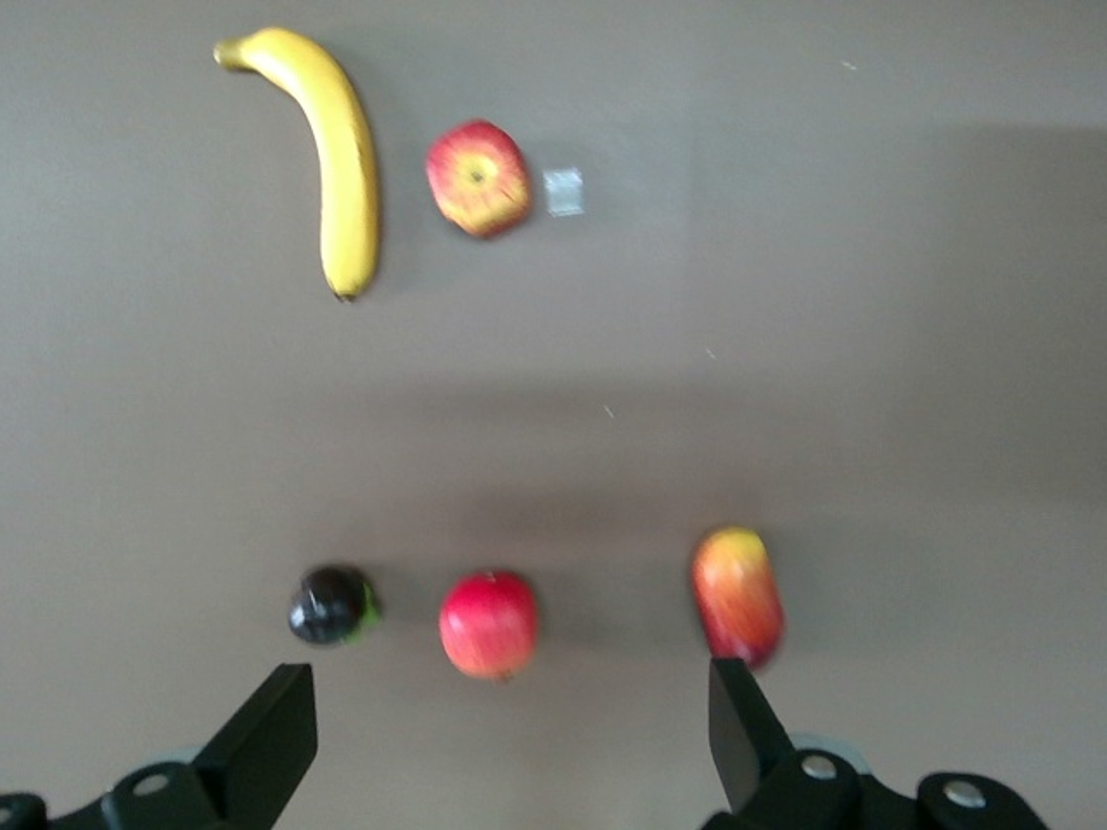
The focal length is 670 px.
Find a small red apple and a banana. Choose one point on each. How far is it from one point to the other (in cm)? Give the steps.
Small red apple: pixel (490, 612), depth ≈ 50.6 cm
Banana: pixel (282, 56), depth ≈ 44.4 cm
Difference in the image plane ≈ 41.1 cm
Depth difference = 50.6 − 44.4 = 6.2 cm
Straight-line distance = √(difference in the image plane² + depth difference²) = √(41.1² + 6.2²) = 41.6 cm
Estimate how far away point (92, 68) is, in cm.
47.5
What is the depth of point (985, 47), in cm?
45.4
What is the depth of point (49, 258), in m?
0.51
